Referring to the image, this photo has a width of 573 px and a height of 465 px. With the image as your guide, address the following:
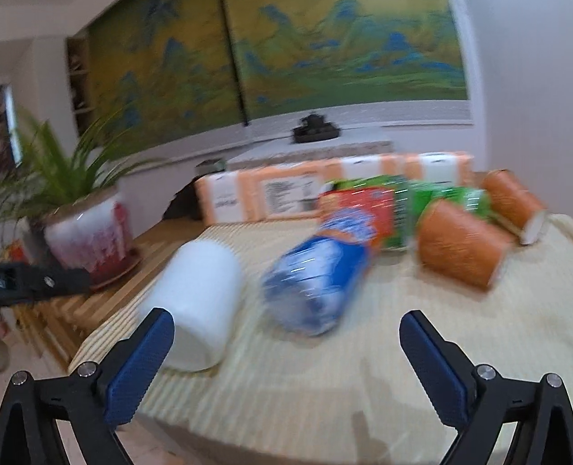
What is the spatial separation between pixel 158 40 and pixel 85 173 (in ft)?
6.361

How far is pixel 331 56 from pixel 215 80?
2.566 feet

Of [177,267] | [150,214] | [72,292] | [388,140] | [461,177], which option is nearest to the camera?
[72,292]

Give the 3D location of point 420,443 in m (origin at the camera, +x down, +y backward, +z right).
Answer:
(0.120, -0.110, 0.076)

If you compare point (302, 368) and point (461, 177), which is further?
point (461, 177)

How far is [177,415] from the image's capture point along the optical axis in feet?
0.503

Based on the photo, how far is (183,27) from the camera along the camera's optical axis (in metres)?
1.499

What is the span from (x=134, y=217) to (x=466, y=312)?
2.679 metres

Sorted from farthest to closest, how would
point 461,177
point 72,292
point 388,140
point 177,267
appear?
point 388,140 → point 461,177 → point 177,267 → point 72,292

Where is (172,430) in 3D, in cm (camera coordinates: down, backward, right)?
(13.9, -14.7, -8.0)

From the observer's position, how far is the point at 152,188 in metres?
2.147

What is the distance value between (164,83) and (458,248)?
2167 millimetres

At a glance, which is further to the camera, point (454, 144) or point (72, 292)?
point (454, 144)

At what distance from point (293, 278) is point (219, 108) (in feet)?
6.016

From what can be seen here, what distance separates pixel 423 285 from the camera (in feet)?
0.786

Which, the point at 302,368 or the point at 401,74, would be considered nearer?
the point at 302,368

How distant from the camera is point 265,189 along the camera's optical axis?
43.3cm

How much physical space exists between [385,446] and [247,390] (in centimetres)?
10.2

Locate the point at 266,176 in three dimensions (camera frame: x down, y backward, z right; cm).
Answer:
(-8.7, -42.5, -3.0)

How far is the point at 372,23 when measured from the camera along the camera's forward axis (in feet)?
4.139

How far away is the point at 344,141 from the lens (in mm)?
1105

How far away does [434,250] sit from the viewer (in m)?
0.227

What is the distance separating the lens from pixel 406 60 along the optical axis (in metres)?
1.317
